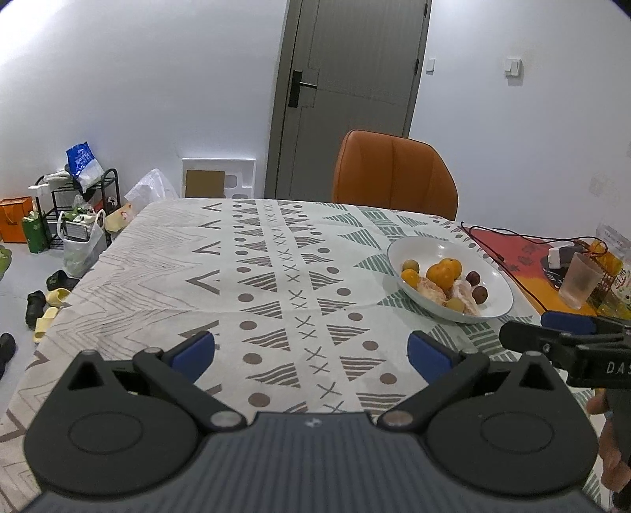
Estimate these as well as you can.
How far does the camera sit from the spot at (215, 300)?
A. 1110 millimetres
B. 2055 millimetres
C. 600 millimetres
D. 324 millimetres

D

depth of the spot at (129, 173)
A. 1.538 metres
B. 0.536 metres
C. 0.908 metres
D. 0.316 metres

A

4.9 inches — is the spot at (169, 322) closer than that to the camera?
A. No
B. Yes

A

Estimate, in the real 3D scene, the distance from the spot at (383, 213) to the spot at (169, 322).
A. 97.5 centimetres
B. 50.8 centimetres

B

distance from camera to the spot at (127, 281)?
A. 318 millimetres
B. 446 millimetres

A

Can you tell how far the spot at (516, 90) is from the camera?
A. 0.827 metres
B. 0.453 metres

A

